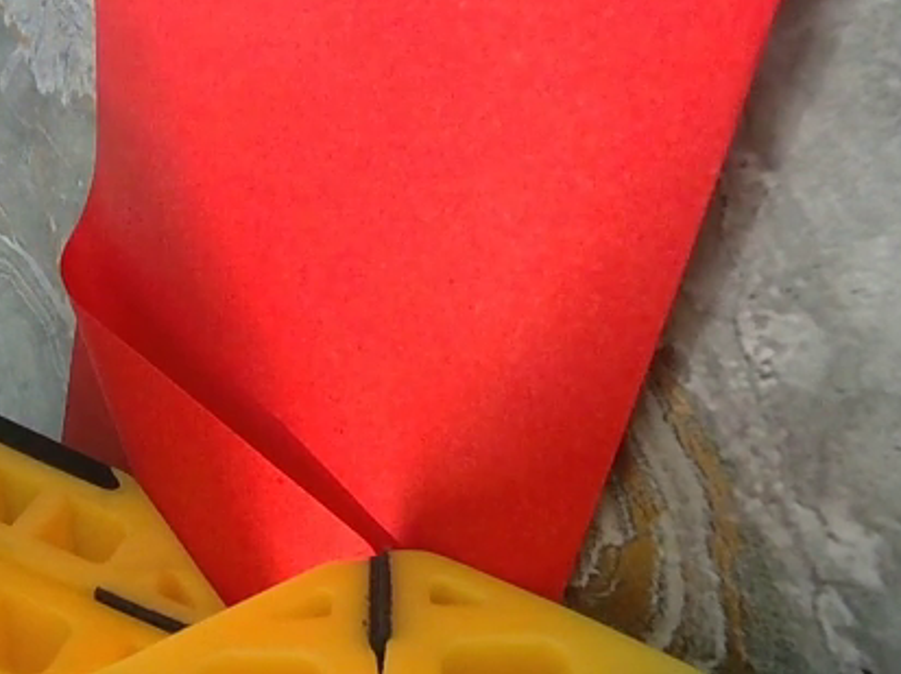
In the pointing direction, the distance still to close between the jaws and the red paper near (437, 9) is 1.5 cm.
